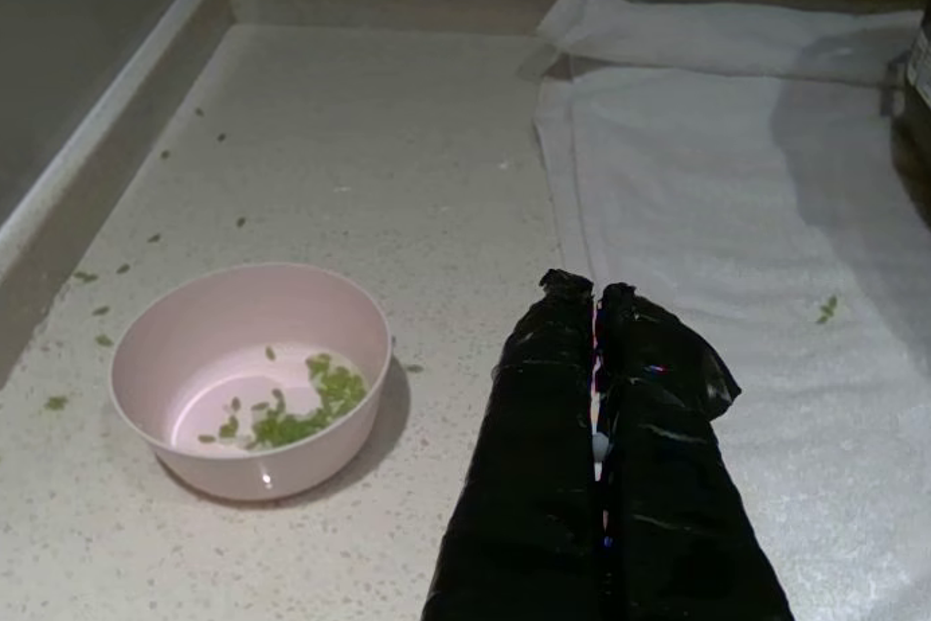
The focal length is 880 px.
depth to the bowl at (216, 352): 42 cm.
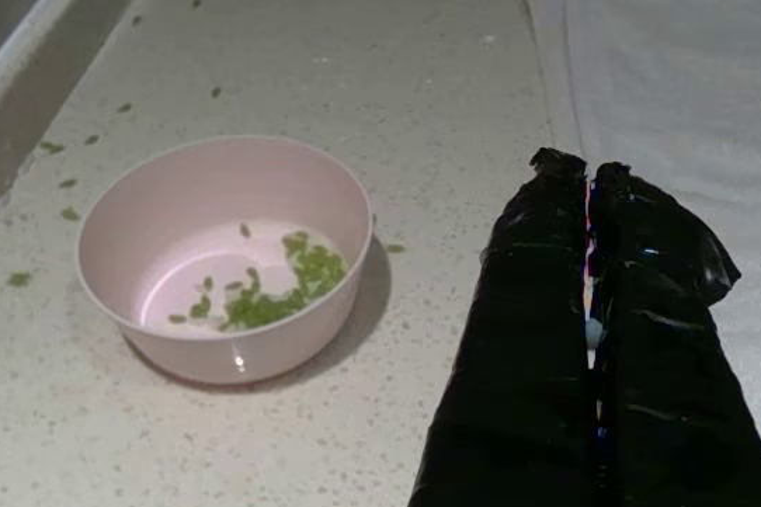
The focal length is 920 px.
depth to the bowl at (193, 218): 42 cm.
